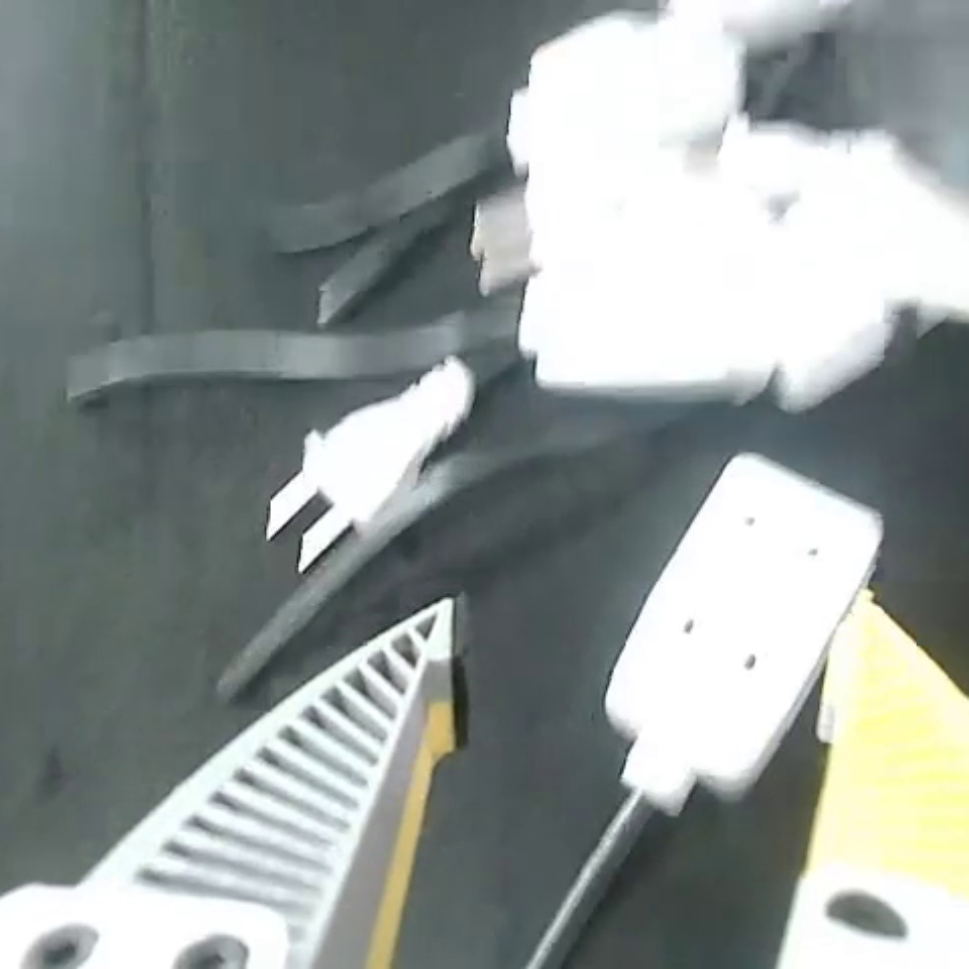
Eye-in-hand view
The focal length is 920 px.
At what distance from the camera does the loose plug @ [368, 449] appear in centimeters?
Relative to the camera, the loose plug @ [368, 449] sits at a depth of 20.6 cm.
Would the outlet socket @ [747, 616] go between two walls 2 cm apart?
no
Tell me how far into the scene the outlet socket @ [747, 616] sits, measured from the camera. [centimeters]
The outlet socket @ [747, 616] is at a depth of 16.2 cm.
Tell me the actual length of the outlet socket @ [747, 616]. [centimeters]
The overall length of the outlet socket @ [747, 616] works out to 6.5 cm.
